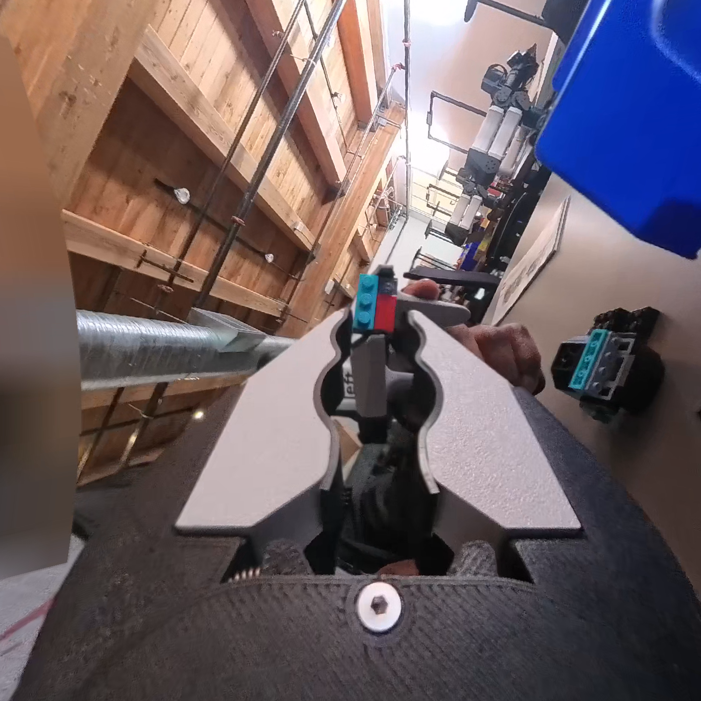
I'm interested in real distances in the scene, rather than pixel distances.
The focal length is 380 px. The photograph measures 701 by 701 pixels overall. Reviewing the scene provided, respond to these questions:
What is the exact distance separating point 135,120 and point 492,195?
2598mm

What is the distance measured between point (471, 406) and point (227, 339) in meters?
3.638

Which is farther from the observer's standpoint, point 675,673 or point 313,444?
point 313,444

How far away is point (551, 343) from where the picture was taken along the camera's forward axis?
325 mm

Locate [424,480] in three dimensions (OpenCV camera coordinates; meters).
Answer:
(0.015, 0.026, 0.072)

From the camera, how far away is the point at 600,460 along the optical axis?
0.606 ft

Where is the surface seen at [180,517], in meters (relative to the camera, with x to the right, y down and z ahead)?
(-0.029, 0.029, 0.068)

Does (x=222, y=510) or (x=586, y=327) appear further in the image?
(x=586, y=327)

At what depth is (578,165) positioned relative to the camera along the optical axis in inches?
5.05

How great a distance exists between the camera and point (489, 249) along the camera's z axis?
1871 mm

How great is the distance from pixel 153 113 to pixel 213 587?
12.095 ft

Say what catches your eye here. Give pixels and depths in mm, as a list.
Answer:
- blue bin [689, 104]: 109 mm
- small brick block [368, 303]: 146 mm

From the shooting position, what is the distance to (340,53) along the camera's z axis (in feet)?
15.575

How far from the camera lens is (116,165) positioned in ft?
9.403

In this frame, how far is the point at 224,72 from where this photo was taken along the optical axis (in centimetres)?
332.6

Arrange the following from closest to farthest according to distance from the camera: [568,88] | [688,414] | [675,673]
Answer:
[675,673] → [568,88] → [688,414]

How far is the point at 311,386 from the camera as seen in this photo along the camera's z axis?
0.096m

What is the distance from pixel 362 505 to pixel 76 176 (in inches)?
89.21
